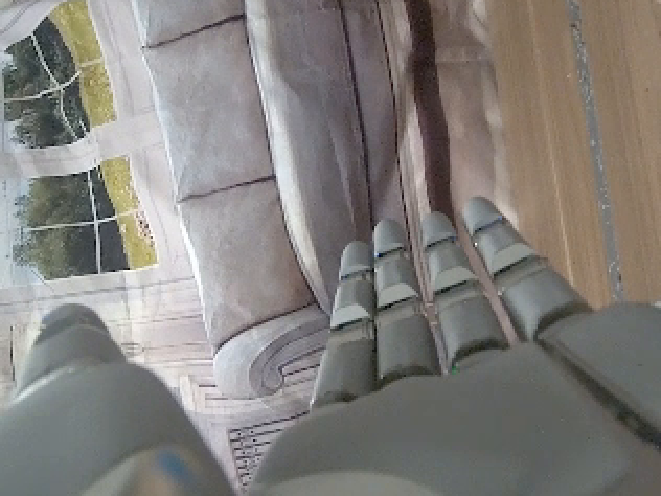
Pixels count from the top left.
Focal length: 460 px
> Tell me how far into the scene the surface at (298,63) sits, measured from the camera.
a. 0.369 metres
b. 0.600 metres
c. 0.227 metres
b
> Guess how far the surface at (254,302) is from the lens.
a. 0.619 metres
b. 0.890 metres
a
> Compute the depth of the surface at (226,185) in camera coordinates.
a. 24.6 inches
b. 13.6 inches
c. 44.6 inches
a
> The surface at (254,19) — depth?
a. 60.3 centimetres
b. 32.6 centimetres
a
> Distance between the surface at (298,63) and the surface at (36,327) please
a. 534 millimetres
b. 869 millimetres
a
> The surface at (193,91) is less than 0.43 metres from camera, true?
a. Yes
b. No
b
